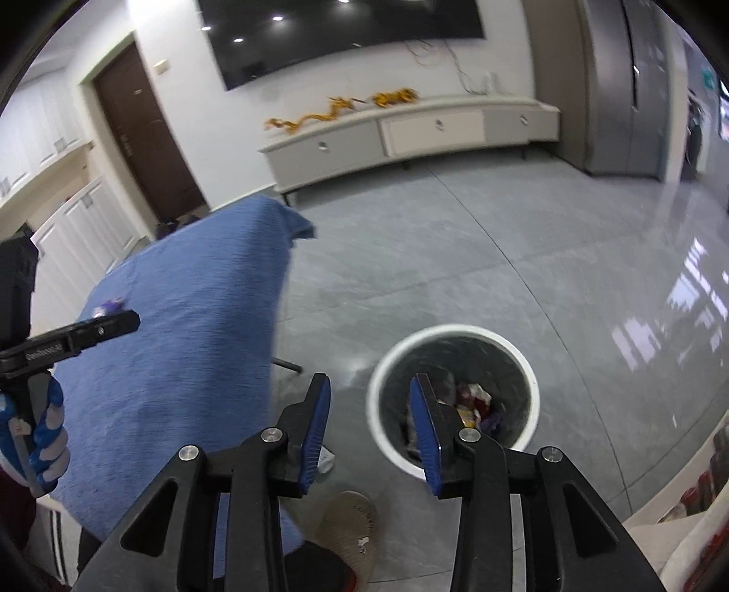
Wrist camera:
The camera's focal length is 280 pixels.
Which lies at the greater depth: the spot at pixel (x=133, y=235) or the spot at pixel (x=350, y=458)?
The spot at pixel (x=133, y=235)

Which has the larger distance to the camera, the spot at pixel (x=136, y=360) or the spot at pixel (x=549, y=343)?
The spot at pixel (x=549, y=343)

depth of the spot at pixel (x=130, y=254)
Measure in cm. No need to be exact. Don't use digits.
One hundred ninety-four centimetres

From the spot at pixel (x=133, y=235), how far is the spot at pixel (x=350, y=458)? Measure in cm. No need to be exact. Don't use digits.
Two hundred ninety-two centimetres

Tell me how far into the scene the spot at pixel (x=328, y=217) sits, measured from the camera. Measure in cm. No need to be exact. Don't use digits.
One hundred thirty centimetres

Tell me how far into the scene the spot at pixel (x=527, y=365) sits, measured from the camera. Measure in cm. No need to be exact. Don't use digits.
Thirty-five centimetres

